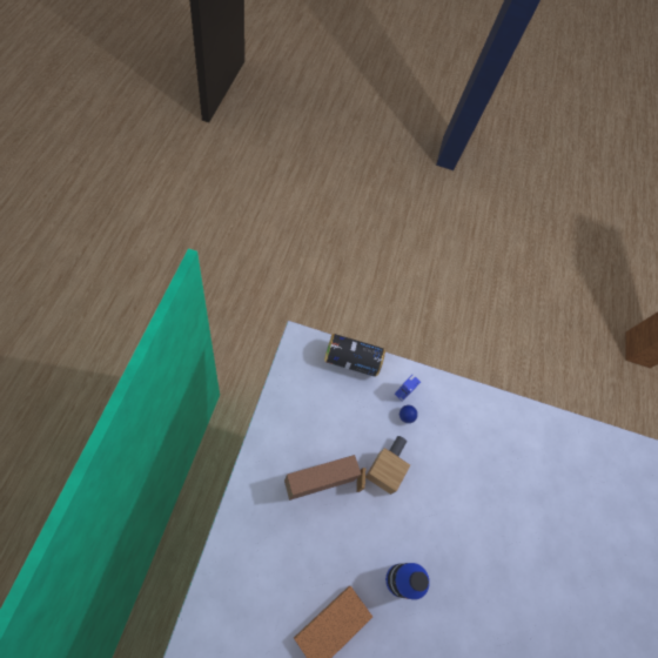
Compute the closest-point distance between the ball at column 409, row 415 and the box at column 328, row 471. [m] 0.145
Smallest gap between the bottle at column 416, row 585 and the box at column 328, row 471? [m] 0.170
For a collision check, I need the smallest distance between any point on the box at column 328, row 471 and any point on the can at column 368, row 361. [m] 0.188
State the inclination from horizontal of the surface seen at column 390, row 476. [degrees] 0
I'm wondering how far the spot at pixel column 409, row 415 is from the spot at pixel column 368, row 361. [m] 0.142
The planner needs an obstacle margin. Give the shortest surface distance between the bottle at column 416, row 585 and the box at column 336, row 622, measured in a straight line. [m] 0.054
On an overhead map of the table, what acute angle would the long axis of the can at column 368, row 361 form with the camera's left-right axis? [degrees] 14
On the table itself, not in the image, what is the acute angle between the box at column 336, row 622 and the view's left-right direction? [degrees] 39
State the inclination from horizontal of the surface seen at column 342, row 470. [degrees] 0
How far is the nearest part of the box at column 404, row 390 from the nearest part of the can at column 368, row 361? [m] 0.052
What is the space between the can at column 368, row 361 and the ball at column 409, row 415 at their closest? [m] 0.085
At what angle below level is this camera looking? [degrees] 63
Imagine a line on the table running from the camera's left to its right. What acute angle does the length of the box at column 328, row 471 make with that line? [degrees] 17
